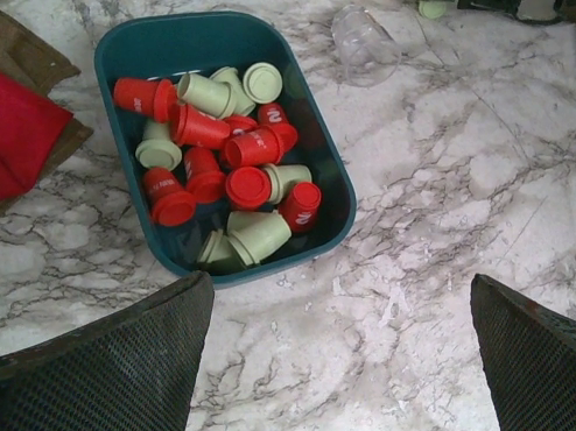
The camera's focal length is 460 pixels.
| the red cloth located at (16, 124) lateral position vs fingertips (cm) | left 25.3 |
| the red cloth approach-axis distance ahead of gripper (cm) | 20.9 |
